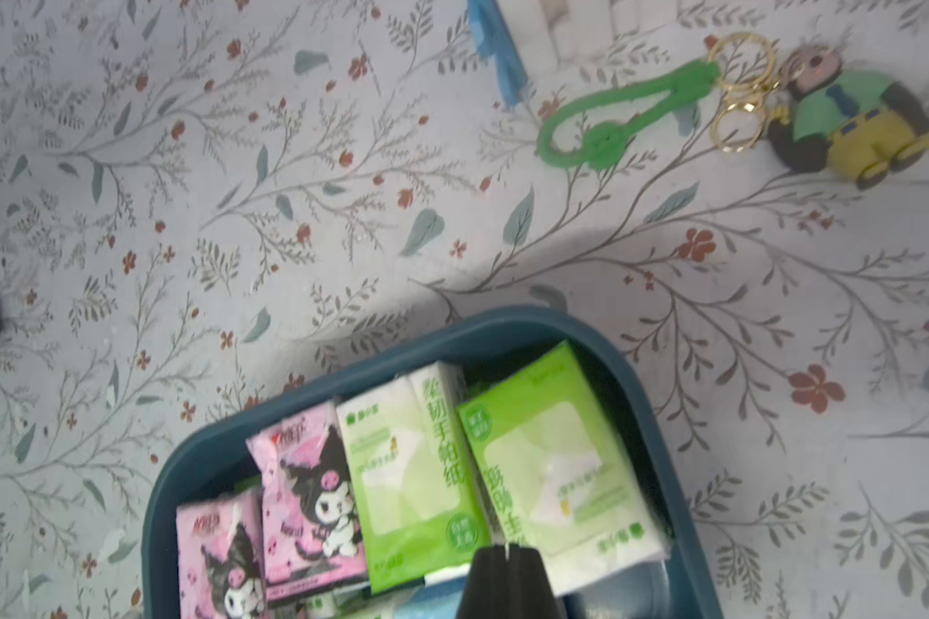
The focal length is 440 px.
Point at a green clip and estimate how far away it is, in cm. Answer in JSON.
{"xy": [688, 83], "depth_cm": 21.4}
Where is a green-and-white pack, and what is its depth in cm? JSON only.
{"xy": [553, 460], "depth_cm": 15.7}
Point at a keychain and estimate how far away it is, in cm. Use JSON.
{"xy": [854, 124], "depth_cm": 17.6}
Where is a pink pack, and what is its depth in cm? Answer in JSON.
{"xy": [312, 536], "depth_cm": 18.3}
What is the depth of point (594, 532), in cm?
14.9
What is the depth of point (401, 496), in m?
0.174
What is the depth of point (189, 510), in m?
0.211
